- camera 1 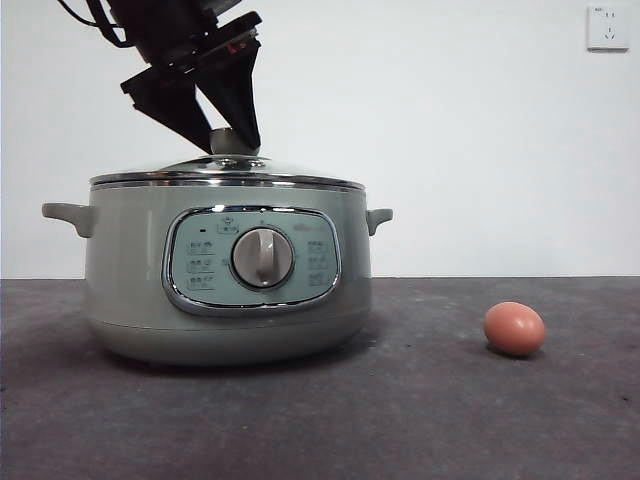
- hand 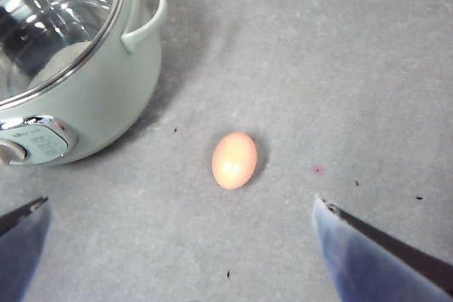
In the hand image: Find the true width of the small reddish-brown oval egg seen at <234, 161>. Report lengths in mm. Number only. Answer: 45
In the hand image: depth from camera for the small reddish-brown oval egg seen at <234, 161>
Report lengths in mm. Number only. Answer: 364
